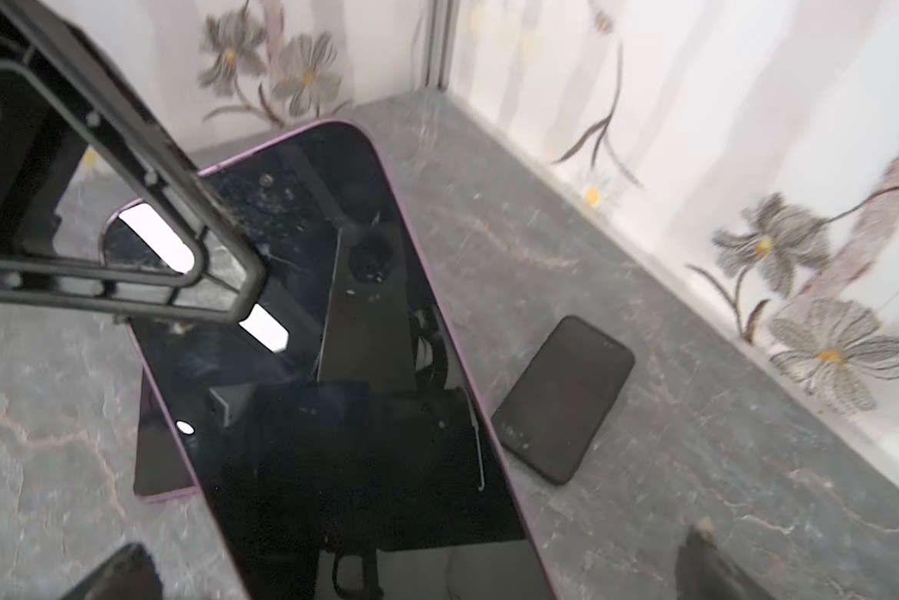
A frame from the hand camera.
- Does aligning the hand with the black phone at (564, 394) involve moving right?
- yes
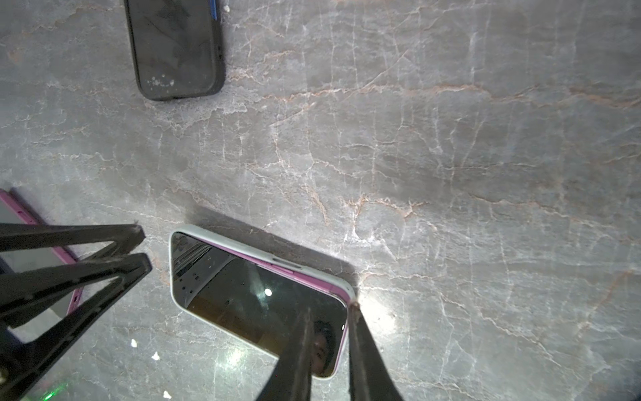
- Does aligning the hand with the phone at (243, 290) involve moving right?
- no
